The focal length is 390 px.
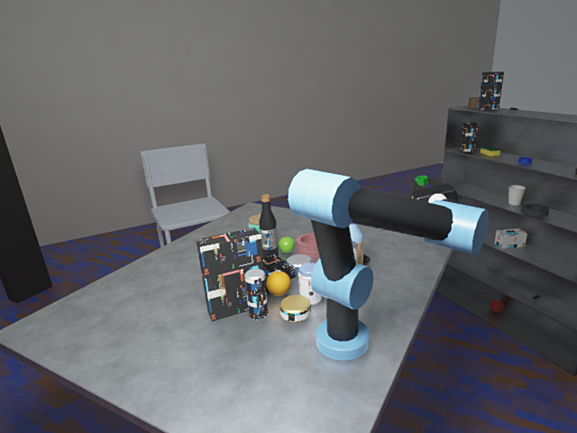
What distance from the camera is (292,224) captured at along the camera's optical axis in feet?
5.560

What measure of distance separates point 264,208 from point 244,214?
0.509 metres

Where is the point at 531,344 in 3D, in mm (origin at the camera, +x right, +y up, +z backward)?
(1226, -645, -1875)

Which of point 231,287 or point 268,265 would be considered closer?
point 231,287

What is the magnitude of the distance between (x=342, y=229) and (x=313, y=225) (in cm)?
6.0

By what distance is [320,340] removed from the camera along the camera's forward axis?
36.52 inches

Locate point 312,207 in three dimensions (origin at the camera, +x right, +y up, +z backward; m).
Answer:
(0.046, 0.016, -0.743)

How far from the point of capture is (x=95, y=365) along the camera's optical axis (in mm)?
961

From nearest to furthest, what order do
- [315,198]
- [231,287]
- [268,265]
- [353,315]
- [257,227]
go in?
[315,198] → [353,315] → [231,287] → [268,265] → [257,227]

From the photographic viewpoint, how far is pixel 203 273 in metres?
1.050

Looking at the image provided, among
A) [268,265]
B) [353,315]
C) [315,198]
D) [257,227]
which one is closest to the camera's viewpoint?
[315,198]

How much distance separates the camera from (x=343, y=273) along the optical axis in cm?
83.8

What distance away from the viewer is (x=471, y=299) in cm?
226.7

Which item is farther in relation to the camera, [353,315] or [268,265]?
[268,265]

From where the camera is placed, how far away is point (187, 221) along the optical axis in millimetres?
2479

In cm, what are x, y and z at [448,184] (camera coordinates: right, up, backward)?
(41.6, 8.3, -98.2)

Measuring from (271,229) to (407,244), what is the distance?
517mm

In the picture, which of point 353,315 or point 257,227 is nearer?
point 353,315

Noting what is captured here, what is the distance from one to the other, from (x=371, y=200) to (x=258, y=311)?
48.6 cm

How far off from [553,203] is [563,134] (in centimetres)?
32.4

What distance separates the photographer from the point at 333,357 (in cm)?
90.7

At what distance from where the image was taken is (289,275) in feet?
4.123

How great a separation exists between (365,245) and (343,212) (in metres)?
0.748
